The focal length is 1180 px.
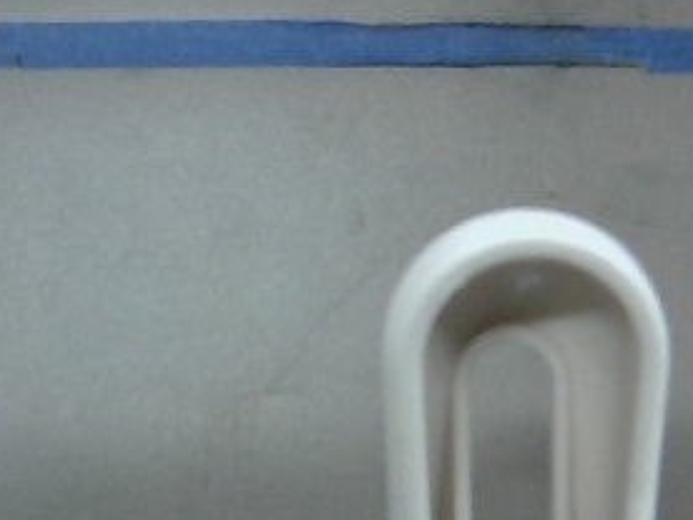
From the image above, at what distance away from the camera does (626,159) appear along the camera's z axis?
9.50 inches

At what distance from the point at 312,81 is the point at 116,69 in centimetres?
4.1

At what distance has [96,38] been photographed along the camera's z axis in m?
0.25

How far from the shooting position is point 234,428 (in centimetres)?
24.1

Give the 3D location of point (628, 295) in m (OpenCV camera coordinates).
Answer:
(0.033, 0.004, 0.137)

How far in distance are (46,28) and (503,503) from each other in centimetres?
13.8

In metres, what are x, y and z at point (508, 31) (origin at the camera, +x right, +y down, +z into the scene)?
(0.034, -0.048, 0.247)

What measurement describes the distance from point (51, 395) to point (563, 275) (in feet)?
0.46

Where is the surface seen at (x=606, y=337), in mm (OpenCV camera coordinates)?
(32, 10, 141)

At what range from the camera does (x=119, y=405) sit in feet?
0.80

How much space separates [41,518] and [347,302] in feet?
0.25

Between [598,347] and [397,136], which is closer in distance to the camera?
[598,347]

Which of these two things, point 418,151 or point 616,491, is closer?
point 616,491

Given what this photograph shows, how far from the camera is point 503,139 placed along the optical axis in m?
0.24

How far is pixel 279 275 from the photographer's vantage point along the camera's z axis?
24.4 cm

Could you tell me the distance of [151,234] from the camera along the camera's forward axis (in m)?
0.25

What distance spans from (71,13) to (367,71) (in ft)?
0.21

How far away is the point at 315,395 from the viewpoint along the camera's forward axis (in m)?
0.24

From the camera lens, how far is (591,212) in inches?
9.46
